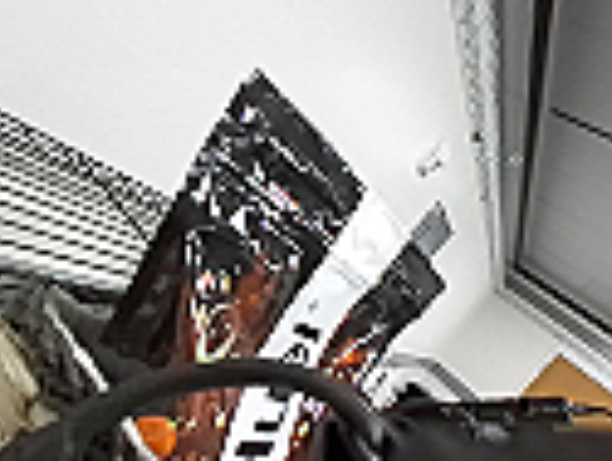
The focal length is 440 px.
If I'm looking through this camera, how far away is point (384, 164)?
138 cm
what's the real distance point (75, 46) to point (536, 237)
338 cm
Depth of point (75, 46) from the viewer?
61 cm
